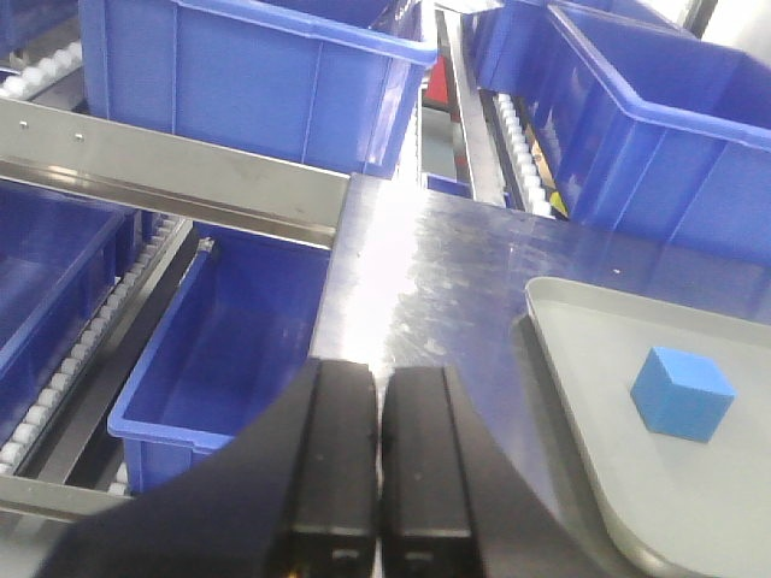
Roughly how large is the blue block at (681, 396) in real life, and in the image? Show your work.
Real size ≈ 4.7 cm
Opposite edges: (671, 436), (693, 354)
Size in pixels = √((693 − 671)² + (436 − 354)²) = 85 px
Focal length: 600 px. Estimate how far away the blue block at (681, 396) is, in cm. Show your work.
Depth = focal length × real size / size in pixels = 600 × 4.7 / 85 = 33.2 cm
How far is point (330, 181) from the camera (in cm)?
60.5
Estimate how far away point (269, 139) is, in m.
0.588
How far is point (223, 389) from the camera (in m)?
0.978
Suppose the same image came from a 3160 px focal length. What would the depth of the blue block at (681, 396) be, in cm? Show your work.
Depth = focal length × real size / size in pixels = 3160 × 4.7 / 85 = 174.7 cm
